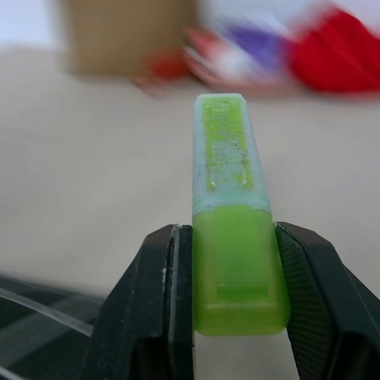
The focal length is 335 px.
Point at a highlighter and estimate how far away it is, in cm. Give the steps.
Pixel: (232, 210)
Edges: (192, 215), (270, 214)
Size in pixels = √((270 − 192)² + (215 − 214)²) = 78 px
True size ≈ 2.2 cm
Distance from the camera = focal length × true size ÷ size in pixels = 335 × 2.2 ÷ 78 = 9.4 cm
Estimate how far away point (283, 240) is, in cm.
8.4
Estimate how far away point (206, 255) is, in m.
0.08
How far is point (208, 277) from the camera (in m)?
0.08
